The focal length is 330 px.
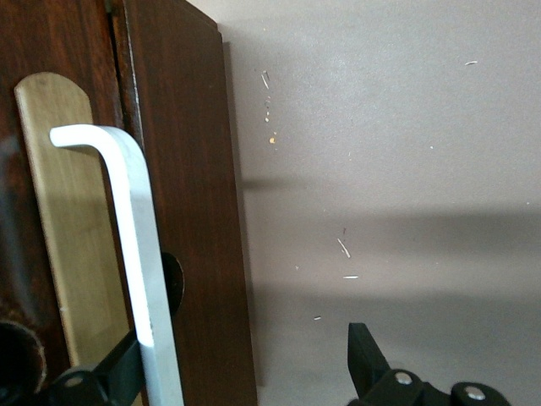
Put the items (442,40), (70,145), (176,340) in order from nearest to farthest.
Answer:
(70,145), (176,340), (442,40)

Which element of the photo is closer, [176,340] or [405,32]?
[176,340]

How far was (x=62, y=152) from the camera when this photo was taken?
127mm

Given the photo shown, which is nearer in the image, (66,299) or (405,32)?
(66,299)

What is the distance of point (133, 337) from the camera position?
13.4 cm

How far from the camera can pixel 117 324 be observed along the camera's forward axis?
14.8 cm

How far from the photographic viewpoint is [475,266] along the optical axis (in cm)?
22.4

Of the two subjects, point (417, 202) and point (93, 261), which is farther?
point (417, 202)

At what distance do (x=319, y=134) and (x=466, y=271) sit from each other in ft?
0.466

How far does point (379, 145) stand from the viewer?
23.2 cm

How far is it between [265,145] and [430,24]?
13.7 cm

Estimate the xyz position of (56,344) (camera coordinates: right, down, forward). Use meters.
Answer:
(-0.083, 0.053, 0.125)

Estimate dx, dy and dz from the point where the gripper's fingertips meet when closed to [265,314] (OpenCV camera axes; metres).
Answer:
(0.003, 0.032, 0.123)

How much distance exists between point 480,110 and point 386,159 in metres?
0.064

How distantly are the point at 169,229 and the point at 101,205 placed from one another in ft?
0.144

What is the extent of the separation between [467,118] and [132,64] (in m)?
0.202

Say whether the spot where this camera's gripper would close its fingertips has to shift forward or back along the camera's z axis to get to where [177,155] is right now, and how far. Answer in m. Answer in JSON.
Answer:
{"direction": "forward", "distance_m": 0.026}

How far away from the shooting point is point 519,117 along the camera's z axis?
0.659 feet

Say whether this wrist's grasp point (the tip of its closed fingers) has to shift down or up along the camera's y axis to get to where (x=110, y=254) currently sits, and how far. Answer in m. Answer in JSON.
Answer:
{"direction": "up", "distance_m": 0.041}

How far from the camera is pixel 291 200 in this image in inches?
10.27

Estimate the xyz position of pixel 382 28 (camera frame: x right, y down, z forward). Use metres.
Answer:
(0.073, -0.119, 0.218)

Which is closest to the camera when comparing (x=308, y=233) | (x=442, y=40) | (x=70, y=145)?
(x=70, y=145)

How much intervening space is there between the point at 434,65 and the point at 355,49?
0.053m

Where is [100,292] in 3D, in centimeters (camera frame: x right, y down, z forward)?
(-7.5, 3.7, 14.0)

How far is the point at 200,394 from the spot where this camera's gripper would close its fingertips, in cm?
7.6

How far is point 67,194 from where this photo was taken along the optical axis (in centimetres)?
12.8

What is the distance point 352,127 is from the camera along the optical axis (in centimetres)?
23.6
